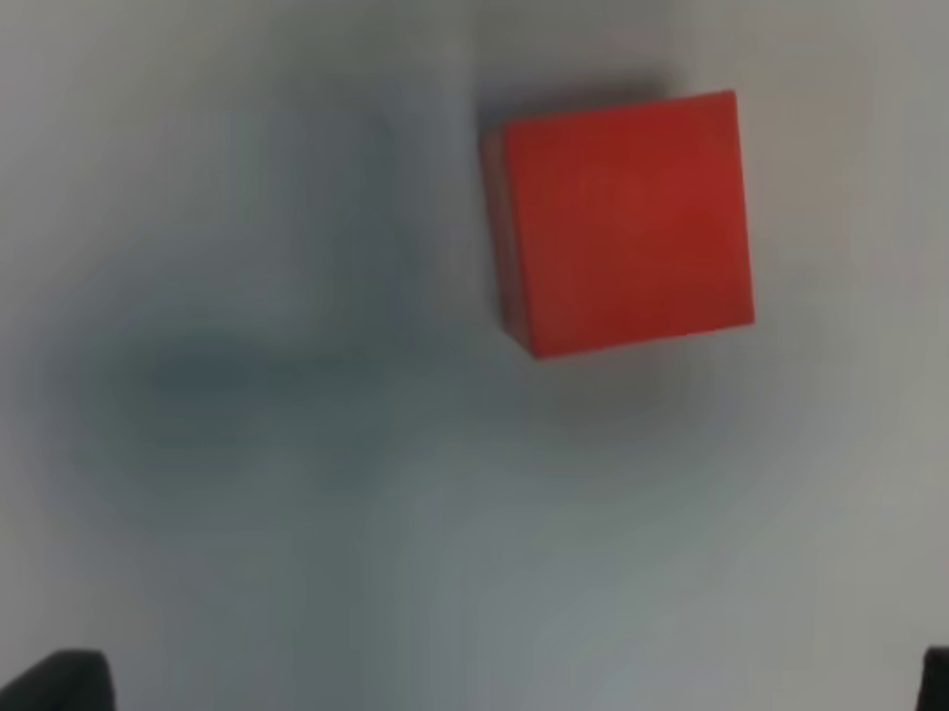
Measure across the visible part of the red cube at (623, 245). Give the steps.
True size ≈ 4.0 cm
Opposite edges: (605, 105), (637, 342)
Size in the image = sqrt((637 - 605)^2 + (342 - 105)^2) = 239 px
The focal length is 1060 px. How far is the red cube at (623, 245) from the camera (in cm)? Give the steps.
Distance from the camera = focal length * true size / size in the image = 1060 * 4.0 / 239 = 17.7 cm
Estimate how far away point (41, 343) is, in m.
0.209
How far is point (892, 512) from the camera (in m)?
0.234
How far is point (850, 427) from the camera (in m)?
0.230
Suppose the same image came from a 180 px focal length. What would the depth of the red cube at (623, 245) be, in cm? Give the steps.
Distance from the camera = focal length * true size / size in the image = 180 * 4.0 / 239 = 3.0 cm
